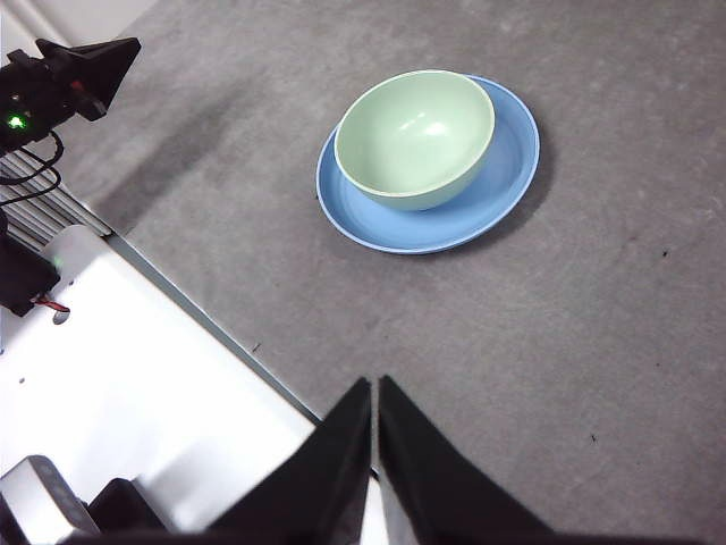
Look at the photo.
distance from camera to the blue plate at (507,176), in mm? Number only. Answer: 441
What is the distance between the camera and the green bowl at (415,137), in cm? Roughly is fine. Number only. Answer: 48
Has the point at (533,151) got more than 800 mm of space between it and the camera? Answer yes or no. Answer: No
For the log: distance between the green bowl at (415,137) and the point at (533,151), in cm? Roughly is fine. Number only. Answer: 11
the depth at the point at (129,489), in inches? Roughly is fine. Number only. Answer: 16
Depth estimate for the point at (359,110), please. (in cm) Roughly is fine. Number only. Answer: 46
